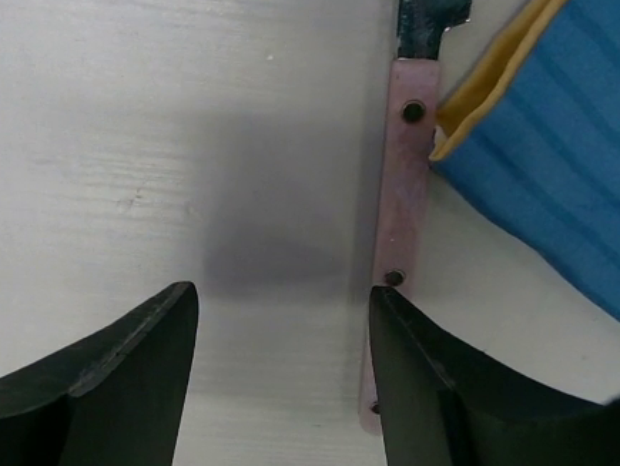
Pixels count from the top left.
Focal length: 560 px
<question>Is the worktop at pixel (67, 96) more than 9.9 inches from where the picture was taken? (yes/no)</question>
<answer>No.</answer>
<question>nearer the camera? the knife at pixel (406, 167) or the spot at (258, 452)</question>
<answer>knife at pixel (406, 167)</answer>
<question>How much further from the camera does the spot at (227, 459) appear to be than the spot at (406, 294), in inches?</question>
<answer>1.3</answer>
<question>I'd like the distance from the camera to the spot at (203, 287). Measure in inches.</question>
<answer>6.4</answer>
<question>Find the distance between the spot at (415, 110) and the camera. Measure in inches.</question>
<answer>5.4</answer>
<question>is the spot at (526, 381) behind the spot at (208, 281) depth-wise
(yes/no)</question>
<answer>No.</answer>
